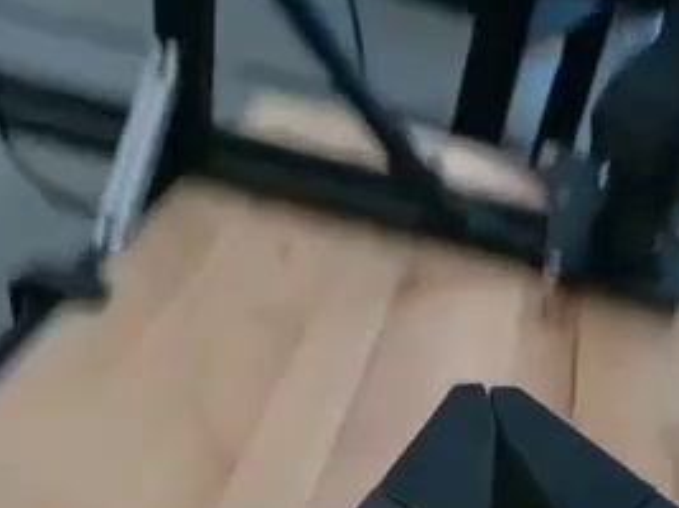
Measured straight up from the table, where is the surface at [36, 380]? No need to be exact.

0.00 m.

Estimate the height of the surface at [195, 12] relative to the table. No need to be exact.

0.14 m.

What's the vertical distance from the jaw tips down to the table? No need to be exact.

0.28 m.

